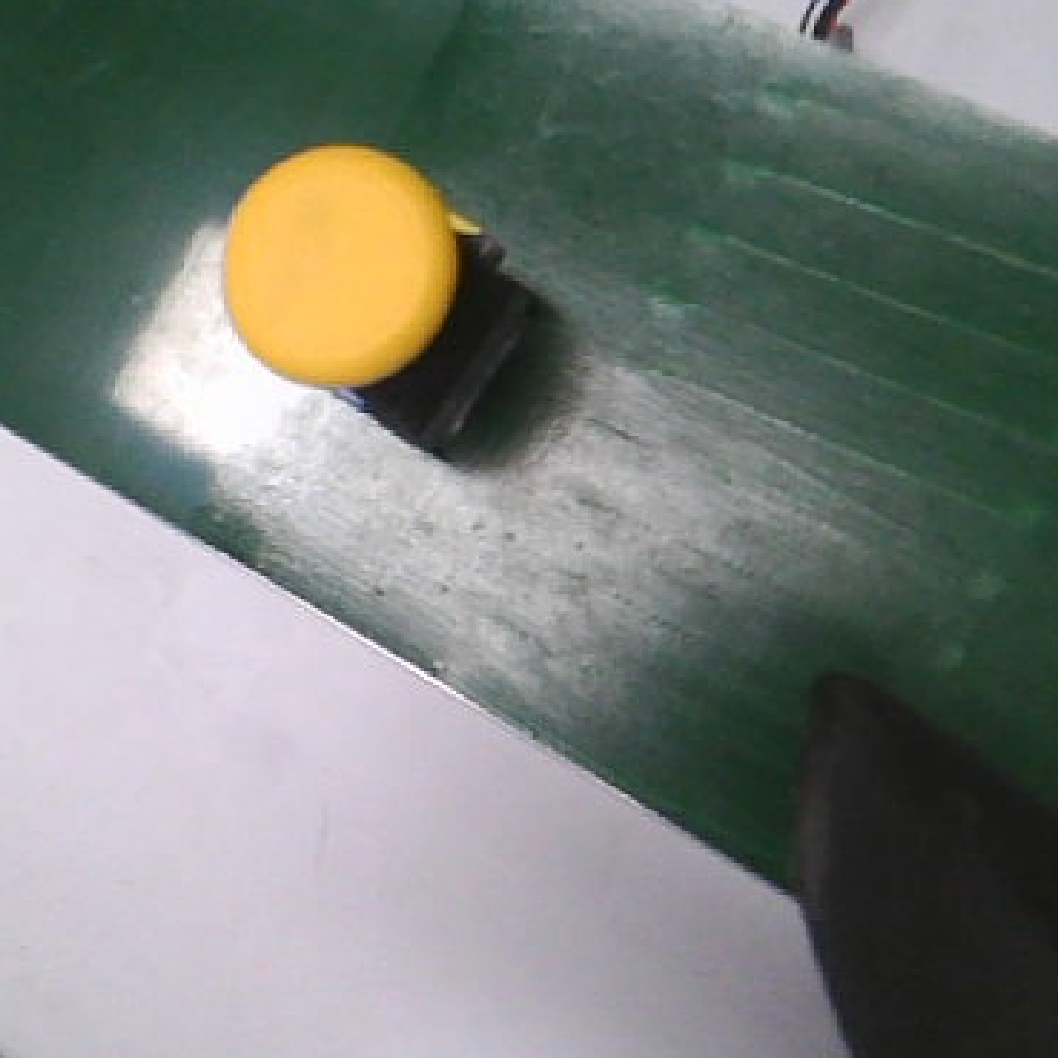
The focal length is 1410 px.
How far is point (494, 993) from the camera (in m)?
0.333
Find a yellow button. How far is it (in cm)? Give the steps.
Location: (342, 256)
Edge pixels: (341, 147), (341, 385)
Span in the image = 385 - 147 = 238 px
Actual span ≈ 3.6 cm
Depth = focal length × actual span / span in the image = 1410 × 3.6 / 238 = 21.3 cm
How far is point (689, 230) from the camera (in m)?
0.275
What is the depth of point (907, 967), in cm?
9.0
